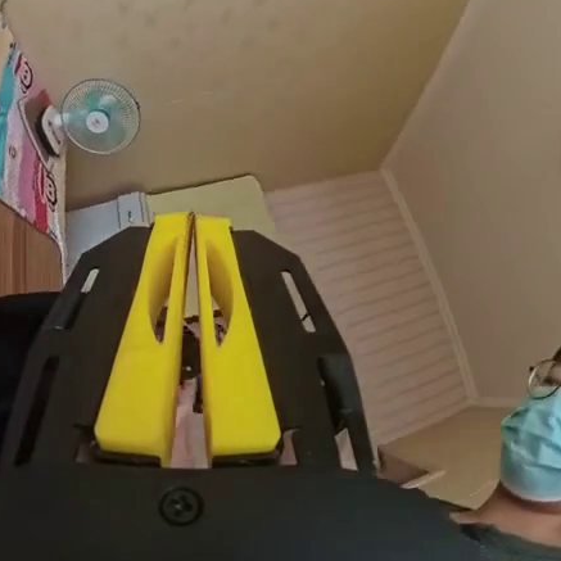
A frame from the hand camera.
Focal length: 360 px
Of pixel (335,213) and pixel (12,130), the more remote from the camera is pixel (335,213).
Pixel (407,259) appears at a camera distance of 10.5 ft.
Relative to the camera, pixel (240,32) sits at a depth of 5.0 ft.
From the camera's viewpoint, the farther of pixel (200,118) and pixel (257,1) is pixel (200,118).
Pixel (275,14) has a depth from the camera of 4.9 ft.
